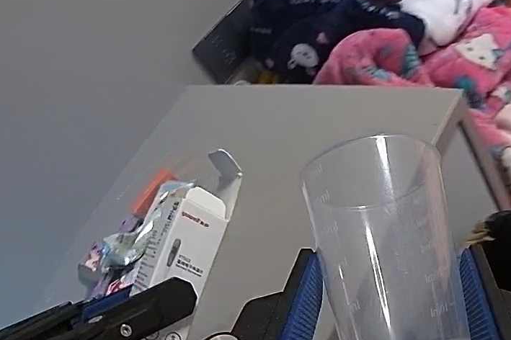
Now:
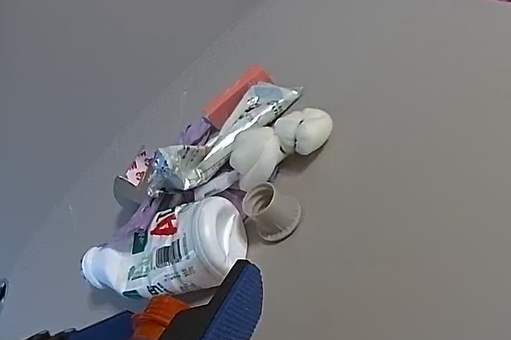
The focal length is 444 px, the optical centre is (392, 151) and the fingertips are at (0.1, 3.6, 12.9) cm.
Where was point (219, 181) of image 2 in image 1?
[147, 256]
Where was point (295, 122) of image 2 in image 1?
[196, 206]
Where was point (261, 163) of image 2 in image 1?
[174, 238]
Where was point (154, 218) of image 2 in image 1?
[108, 287]
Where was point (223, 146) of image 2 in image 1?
[147, 231]
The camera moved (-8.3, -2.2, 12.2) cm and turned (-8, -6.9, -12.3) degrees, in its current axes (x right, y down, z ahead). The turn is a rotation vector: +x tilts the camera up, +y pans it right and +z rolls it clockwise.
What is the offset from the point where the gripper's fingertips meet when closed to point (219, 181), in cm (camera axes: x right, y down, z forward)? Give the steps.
Same point in image 1: (147, 256)
Lens distortion: too large to triangulate
Depth ≈ 29.7 cm
Right of the camera ≈ -12.2 cm
Down from the camera ≈ 2.2 cm
Offset = (right, down, depth) - fingertips = (-12.2, 2.2, 29.7) - (0.1, 3.6, 12.9) = (-12.3, -1.4, 16.8) cm
Between the fingers? no
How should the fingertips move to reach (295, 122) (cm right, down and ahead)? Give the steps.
Same point in image 1: (196, 206)
Lens distortion: too large to triangulate
Depth ≈ 29.2 cm
Right of the camera ≈ -6.5 cm
Down from the camera ≈ -2.0 cm
Offset = (right, down, depth) - fingertips = (-6.5, -2.0, 29.2) - (0.1, 3.6, 12.9) = (-6.6, -5.6, 16.3) cm
Between the fingers? no
